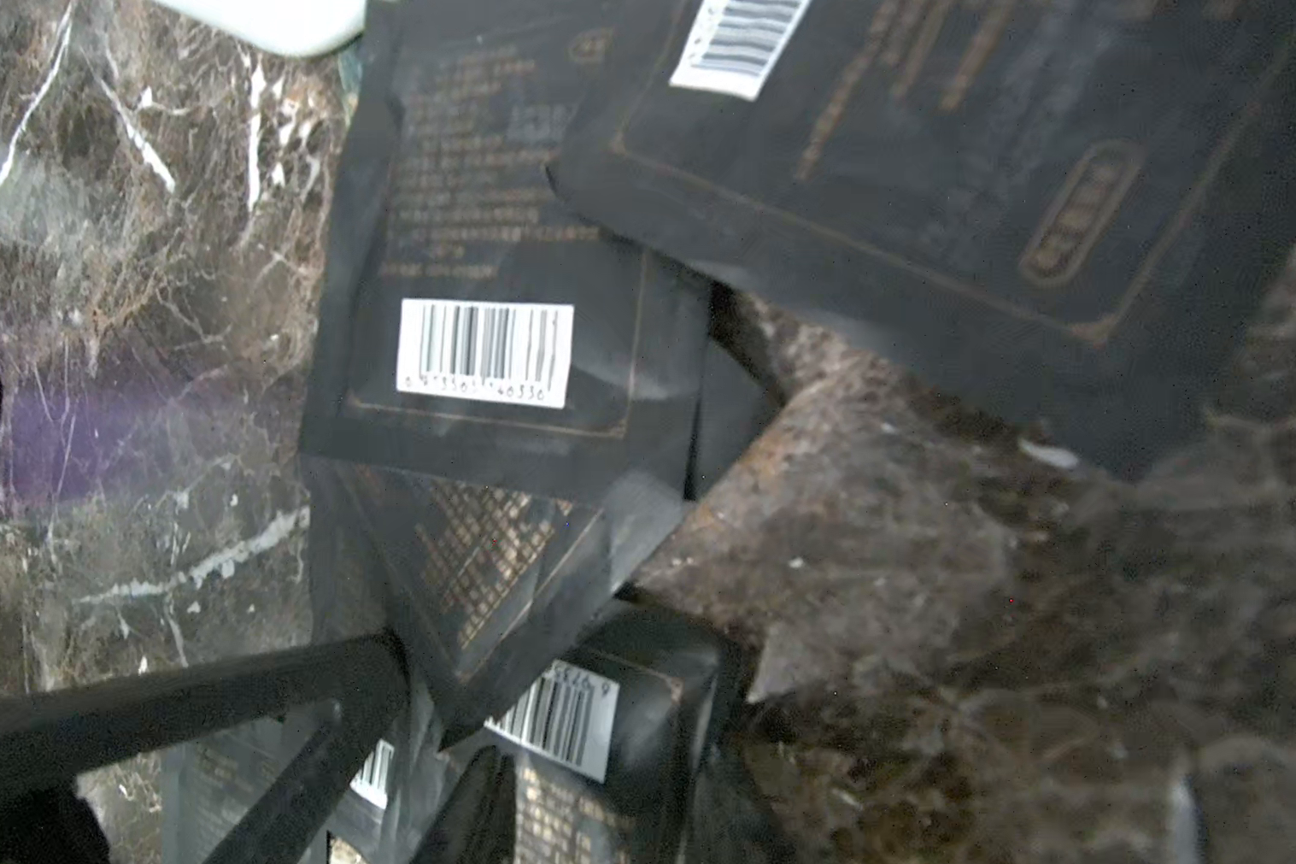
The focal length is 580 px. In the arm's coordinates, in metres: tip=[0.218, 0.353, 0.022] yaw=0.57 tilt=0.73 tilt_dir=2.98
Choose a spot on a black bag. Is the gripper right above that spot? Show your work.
Black bag: pixel (1000, 133)
Going straight down, the gripper lands at: (615, 751)
Error right in the image: about 0.054 m
Error up in the image: about 0.083 m
Image right, in the arm's axes = (cos(yaw), sin(yaw)) = (cos(0.57), sin(0.57)) = (0.842, 0.540)
Image up, in the arm's axes = (-sin(yaw), cos(yaw)) = (-0.540, 0.842)
Move = error right * image right + error up * image up = 0.054 * (0.842, 0.540) + 0.083 * (-0.540, 0.842) = (0.001, 0.099) m
Target = tip + move = (0.218, 0.353) + (0.001, 0.099) = (0.219, 0.452) m
Distance to move = sqrt(0.001^2 + 0.099^2) = 0.099 m
Lined up (within 0.02 m)? 0.099 >= 0.02, so no
